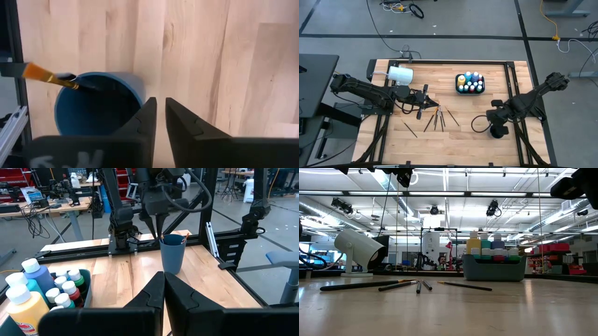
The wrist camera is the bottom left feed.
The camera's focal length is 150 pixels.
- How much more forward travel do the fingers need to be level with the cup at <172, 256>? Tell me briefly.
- Approx. 0.346 metres.
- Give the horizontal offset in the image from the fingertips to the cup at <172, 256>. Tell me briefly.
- Roughly 0.055 metres right for the cup at <172, 256>.
